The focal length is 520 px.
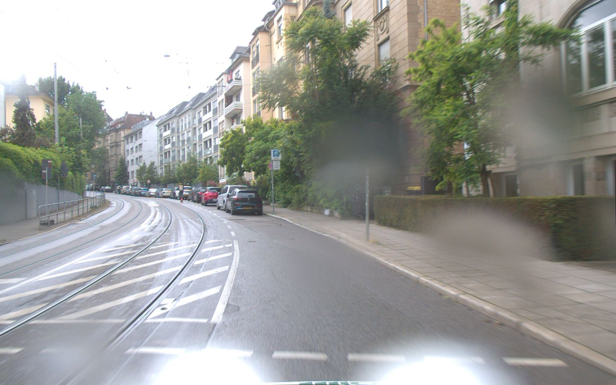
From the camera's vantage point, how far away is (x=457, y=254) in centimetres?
1133

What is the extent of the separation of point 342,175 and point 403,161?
3.40m

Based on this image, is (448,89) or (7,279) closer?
(7,279)

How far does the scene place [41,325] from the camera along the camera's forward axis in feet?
21.8

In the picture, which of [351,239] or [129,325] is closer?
[129,325]

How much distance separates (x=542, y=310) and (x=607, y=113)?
706 centimetres

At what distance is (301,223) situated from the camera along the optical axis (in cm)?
2400

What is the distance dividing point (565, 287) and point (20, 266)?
37.7ft

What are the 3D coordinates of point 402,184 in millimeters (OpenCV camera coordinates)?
(4399, -222, 25582)

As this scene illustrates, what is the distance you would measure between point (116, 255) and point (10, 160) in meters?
16.0

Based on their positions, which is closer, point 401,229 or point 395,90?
point 401,229

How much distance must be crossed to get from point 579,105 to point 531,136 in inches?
80.1

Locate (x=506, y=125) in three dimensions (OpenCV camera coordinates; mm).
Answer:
(5145, -1629, 13817)

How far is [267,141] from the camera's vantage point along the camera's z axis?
38.8 m

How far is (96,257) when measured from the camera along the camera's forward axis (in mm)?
13306

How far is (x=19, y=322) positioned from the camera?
22.1ft

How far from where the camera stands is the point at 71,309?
7.37m

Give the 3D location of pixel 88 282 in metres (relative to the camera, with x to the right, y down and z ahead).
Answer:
(-4.16, 1.65, 9.60)

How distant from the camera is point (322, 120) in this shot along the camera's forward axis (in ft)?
79.5

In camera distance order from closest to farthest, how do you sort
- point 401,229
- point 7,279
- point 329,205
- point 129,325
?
1. point 129,325
2. point 7,279
3. point 401,229
4. point 329,205

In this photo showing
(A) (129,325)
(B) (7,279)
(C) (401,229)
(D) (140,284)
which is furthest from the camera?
(C) (401,229)

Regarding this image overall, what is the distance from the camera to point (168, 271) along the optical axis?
1042 cm

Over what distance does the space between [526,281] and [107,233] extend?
691 inches
